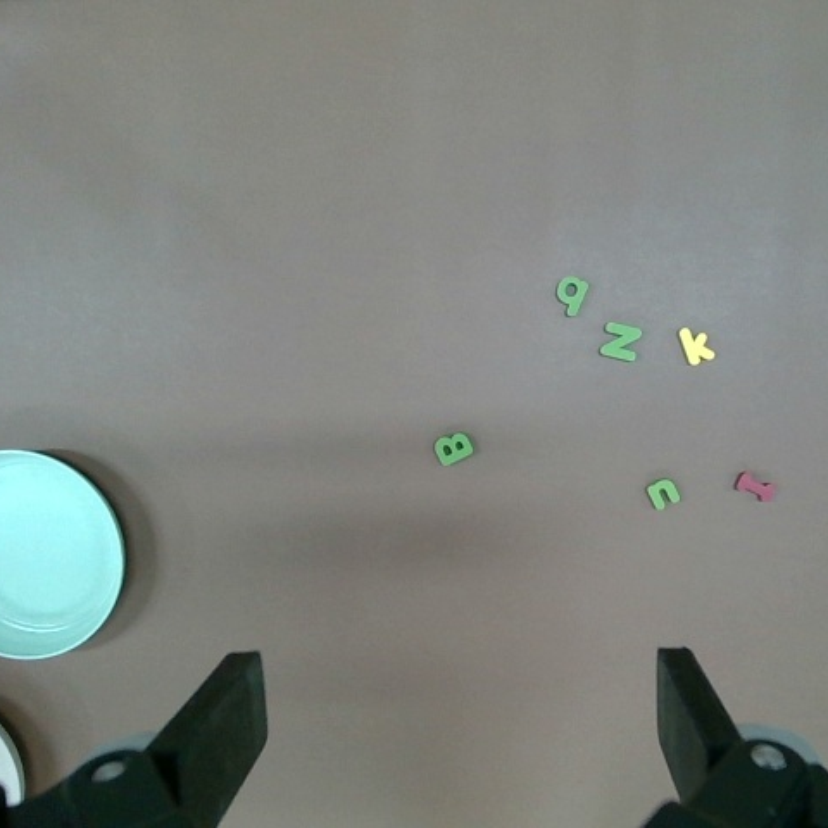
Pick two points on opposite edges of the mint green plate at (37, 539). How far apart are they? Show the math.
Physical size ≈ 19.2 cm
Edge pixels: (37, 454), (37, 658)
Size in pixels = 658 - 454 = 204 px
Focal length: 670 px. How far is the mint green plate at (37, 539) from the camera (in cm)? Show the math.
Distance = focal length · physical size / size in pixels = 670 · 19.2 / 204 = 63.1 cm
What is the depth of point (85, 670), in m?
0.650
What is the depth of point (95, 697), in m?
0.653
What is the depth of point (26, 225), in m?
0.612
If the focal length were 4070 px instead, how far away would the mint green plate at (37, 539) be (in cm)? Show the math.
Distance = focal length · physical size / size in pixels = 4070 · 19.2 / 204 = 383.1 cm
